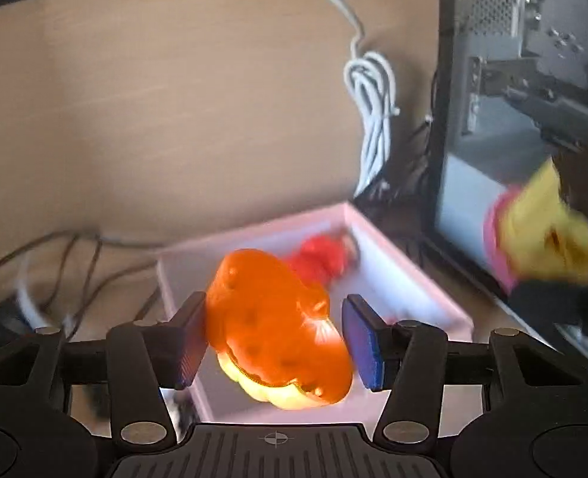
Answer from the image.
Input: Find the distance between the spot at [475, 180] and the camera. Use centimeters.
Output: Depth: 39.4cm.
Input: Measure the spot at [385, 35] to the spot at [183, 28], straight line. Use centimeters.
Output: About 21.5cm apart.
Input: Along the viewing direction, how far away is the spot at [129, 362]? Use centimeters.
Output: It's roughly 8.4cm from the lens.
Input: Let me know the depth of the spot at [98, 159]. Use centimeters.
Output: It's 38.0cm away.
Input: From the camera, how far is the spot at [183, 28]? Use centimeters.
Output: The spot at [183, 28] sits about 35.2cm away.
